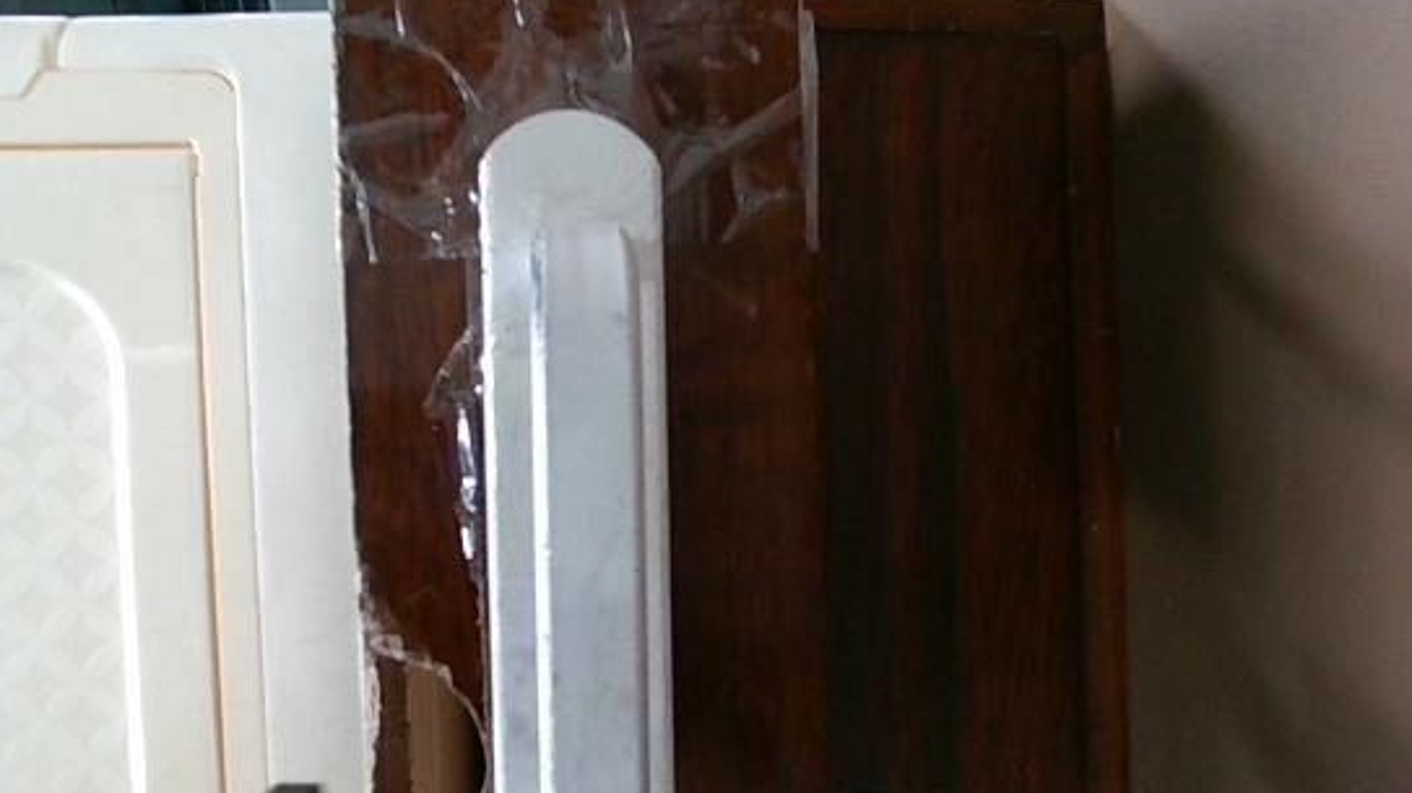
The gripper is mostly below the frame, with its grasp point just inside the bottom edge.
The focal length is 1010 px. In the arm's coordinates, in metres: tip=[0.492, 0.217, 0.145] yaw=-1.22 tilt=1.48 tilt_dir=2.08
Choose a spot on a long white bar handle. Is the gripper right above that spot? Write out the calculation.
Long white bar handle: pixel (568, 180)
Going straight down, the gripper lands at: (675, 756)
Gap right in the picture ~ -0.004 m
Gap up in the picture ~ 0.091 m
Picture right, in the arm's axes = (cos(yaw), sin(yaw)) = (cos(-1.22), sin(-1.22)) = (0.344, -0.939)
Picture up, in the arm's axes = (-sin(yaw), cos(yaw)) = (0.939, 0.344)
Move = gap right * picture right + gap up * picture up = -0.004 * (0.344, -0.939) + 0.091 * (0.939, 0.344) = (0.084, 0.035) m
New position = tip + move = (0.492, 0.217) + (0.084, 0.035) = (0.576, 0.252) m
Length of the move = sqrt(0.084**2 + 0.035**2) = 0.091 m
Lined up (within 0.02 m)? 0.091 >= 0.02, so no
